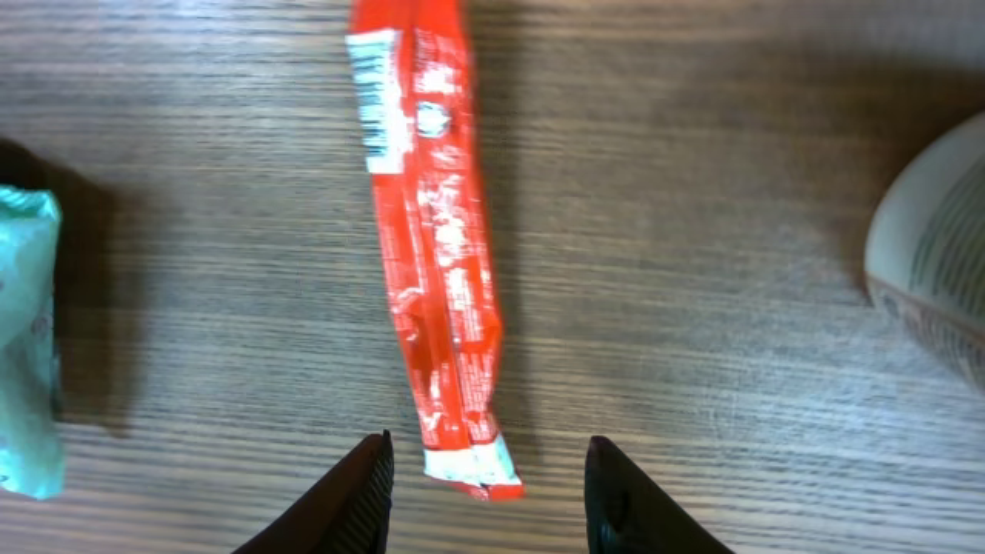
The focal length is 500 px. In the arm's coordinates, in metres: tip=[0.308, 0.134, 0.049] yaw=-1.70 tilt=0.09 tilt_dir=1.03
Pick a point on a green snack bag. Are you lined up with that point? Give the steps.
Green snack bag: at (33, 459)
Where the gripper would land: (502, 338)
Error right in the picture ≈ -0.151 m
Error up in the picture ≈ -0.049 m
Picture right, in the arm's axes = (cos(yaw), sin(yaw)) = (cos(-1.70), sin(-1.70)) = (-0.129, -0.992)
Picture up, in the arm's axes = (-sin(yaw), cos(yaw)) = (0.992, -0.129)
Move = error right · picture right + error up · picture up = -0.151 · (-0.129, -0.992) + (-0.049) · (0.992, -0.129) = (-0.029, 0.156) m
New position = tip + move = (0.308, 0.134) + (-0.029, 0.156) = (0.279, 0.290) m
Length of the move = √((-0.029)² + 0.156²) = 0.159 m
Lined up (within 0.02 m)? 0.159 ≥ 0.02, so no
